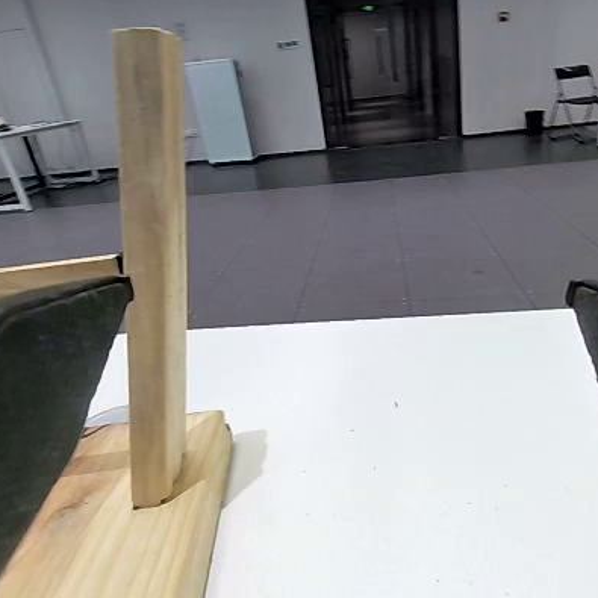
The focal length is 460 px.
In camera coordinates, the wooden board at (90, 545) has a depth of 21 cm.
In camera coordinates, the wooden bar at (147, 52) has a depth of 19 cm.
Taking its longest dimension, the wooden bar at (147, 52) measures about 22 cm.
